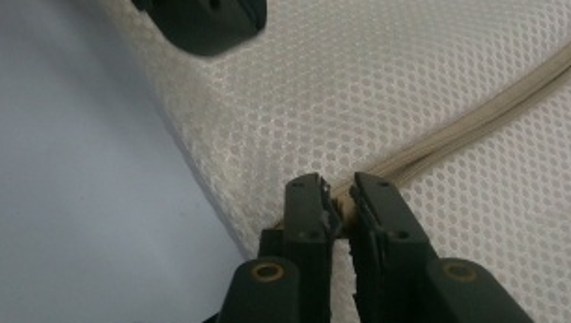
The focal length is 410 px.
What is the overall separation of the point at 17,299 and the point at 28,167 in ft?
0.13

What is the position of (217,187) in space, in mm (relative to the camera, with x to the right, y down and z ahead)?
(-18, 7, 108)

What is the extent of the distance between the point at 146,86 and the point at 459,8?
0.12 m

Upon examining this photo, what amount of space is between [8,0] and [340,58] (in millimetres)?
118

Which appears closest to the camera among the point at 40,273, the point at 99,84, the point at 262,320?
the point at 262,320

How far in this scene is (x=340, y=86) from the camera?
0.13m

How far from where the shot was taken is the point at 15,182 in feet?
0.40

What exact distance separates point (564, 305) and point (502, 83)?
0.08m

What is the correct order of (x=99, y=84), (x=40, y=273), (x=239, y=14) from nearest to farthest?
(x=239, y=14)
(x=40, y=273)
(x=99, y=84)

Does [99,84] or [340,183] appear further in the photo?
[99,84]

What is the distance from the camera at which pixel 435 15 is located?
157 mm

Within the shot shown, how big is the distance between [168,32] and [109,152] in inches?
2.04

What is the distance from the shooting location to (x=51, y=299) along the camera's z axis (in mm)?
111

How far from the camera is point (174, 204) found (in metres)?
0.13

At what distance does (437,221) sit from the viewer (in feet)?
0.36

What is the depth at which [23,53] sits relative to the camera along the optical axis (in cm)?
14.0

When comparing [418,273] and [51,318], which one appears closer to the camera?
[418,273]

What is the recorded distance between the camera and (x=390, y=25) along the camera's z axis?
0.15 m

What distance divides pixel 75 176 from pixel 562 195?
0.15 metres

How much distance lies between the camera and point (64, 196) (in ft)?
0.40

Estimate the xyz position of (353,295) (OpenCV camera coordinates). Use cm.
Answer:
(1.5, 2.9, 8.6)

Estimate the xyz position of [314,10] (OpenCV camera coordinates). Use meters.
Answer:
(0.010, -0.053, 0.147)
